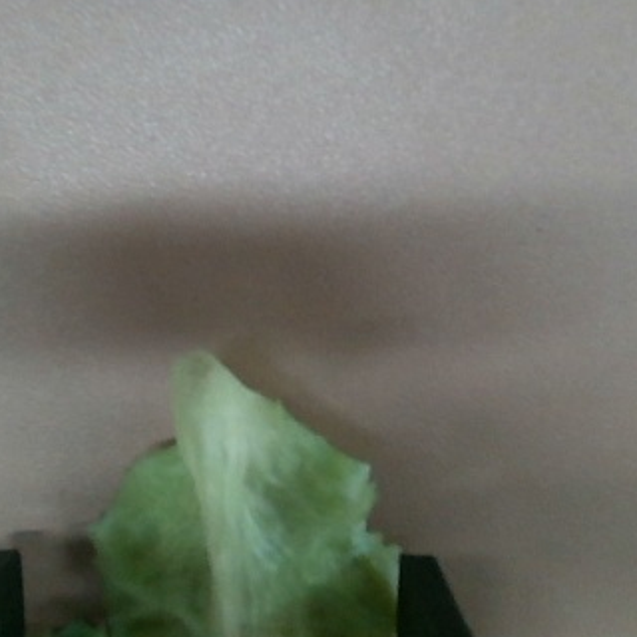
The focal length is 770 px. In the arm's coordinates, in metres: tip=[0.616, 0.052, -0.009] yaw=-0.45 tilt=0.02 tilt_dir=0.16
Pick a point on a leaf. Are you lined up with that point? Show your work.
Leaf: pixel (225, 622)
Going straight down, the gripper lands at: (216, 584)
Error right in the image ≈ 0.002 m
Error up in the image ≈ 0.002 m
Image right, in the arm's axes = (cos(yaw), sin(yaw)) = (cos(-0.45), sin(-0.45)) = (0.900, -0.435)
Image up, in the arm's axes = (-sin(yaw), cos(yaw)) = (0.435, 0.900)
Move = error right × image right + error up × image up = 0.002 × (0.900, -0.435) + 0.002 × (0.435, 0.900) = (0.003, 0.001) m
Target = tip + move = (0.616, 0.052) + (0.003, 0.001) = (0.619, 0.053) m
Length of the move = √(0.003² + 0.001²) = 0.003 m
Lined up (within 0.02 m)? 0.003 < 0.02, so yes
